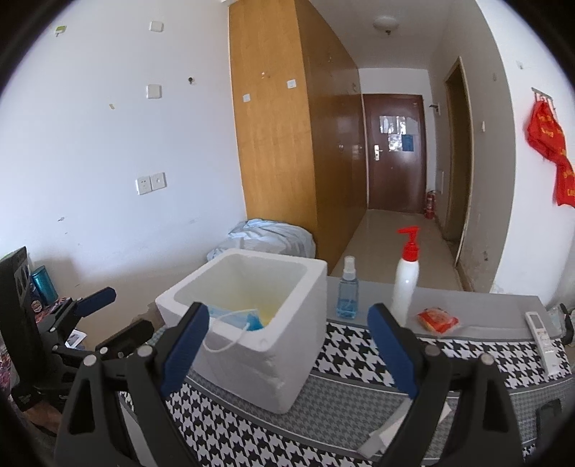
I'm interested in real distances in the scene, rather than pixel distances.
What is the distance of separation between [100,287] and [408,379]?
1191mm

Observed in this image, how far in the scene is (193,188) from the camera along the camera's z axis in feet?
4.04

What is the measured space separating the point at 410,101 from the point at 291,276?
12.501ft

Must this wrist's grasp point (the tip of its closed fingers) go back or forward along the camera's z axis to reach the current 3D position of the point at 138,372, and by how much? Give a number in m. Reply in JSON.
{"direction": "back", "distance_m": 0.075}

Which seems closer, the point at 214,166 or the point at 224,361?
the point at 224,361

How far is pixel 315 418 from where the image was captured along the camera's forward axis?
0.757 ft

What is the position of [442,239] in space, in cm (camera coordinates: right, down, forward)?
(197.5, -6.6, 231.2)

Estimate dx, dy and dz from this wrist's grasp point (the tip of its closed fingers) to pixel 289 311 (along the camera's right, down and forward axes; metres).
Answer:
(0.001, 0.032, 0.090)

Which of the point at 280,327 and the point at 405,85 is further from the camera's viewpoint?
the point at 405,85

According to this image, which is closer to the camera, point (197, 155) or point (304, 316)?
point (304, 316)

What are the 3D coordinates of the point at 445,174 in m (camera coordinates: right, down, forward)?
(2.103, -0.935, 2.289)

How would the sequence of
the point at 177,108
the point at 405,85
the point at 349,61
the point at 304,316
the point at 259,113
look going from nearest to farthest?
the point at 304,316 → the point at 177,108 → the point at 259,113 → the point at 349,61 → the point at 405,85

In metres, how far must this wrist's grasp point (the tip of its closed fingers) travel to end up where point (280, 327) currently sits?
0.08

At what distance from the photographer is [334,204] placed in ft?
5.92

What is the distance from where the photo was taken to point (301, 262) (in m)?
0.32

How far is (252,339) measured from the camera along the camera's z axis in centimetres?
18.7

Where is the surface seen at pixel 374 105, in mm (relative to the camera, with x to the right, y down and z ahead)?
(1429, -2298, 2892)

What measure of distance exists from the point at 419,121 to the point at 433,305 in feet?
11.75

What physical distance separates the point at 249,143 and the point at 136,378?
1627mm

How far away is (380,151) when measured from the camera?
3.20 metres

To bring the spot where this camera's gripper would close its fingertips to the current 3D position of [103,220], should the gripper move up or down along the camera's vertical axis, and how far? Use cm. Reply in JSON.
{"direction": "up", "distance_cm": 15.2}

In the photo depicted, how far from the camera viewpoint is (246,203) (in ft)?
5.57

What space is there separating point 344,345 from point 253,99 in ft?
5.15

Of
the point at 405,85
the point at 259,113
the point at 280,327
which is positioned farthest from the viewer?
the point at 405,85

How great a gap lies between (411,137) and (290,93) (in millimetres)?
2701

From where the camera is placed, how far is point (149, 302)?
103.2 cm

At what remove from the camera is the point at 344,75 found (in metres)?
1.91
